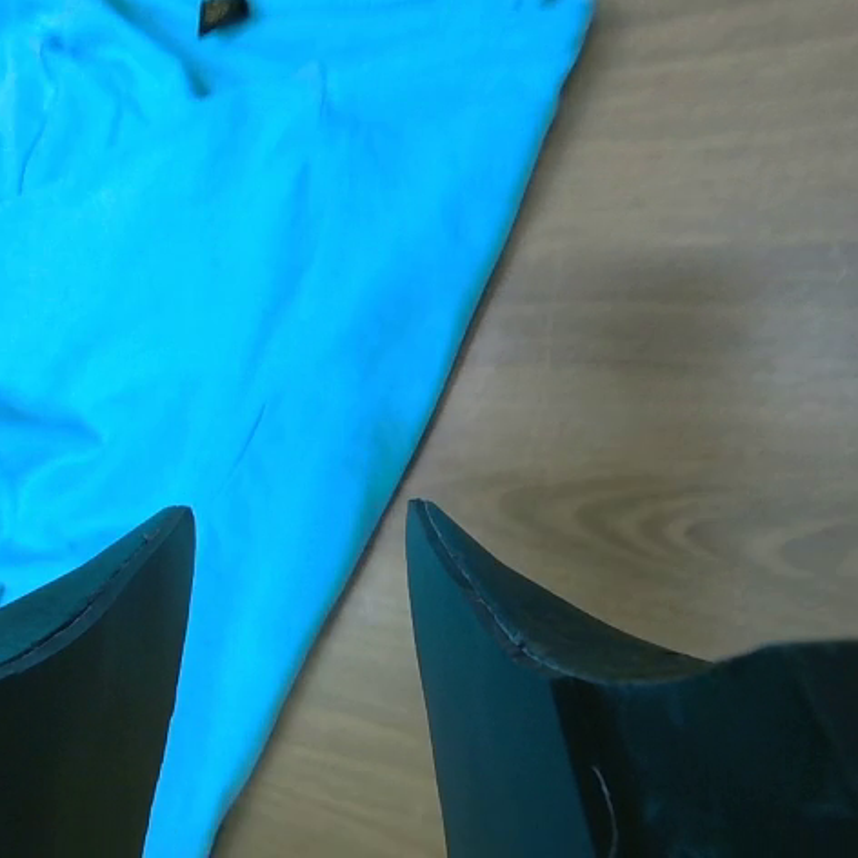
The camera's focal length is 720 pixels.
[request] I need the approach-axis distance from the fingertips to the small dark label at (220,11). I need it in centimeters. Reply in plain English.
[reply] For the fingertips to be even with the small dark label at (220,11), the arm must advance 17.5 cm.
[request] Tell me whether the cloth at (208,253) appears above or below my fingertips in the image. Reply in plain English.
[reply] The cloth at (208,253) appears above the fingertips in the image.
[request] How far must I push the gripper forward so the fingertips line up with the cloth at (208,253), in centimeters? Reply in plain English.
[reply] In the gripper's forward direction, the gap from the tips to the cloth at (208,253) measures 11.9 cm.
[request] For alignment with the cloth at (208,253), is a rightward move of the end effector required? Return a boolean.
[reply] False
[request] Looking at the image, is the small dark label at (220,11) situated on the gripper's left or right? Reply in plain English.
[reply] With respect to the fingers, the small dark label at (220,11) is located on the left.
